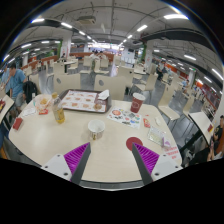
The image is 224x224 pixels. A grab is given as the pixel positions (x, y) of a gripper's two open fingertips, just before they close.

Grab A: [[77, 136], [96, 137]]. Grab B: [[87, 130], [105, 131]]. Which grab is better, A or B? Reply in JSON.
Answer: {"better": "B", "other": "finger_hits_object"}

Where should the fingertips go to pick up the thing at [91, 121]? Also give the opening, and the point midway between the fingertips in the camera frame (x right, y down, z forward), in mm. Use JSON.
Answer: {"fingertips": [[87, 130], [105, 131]], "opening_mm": 90, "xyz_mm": [-81, 98, 424]}

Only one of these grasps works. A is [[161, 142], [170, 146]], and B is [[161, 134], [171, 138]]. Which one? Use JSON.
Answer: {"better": "A", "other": "misses"}

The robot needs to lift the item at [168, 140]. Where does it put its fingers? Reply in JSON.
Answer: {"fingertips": [[160, 140], [171, 145]]}

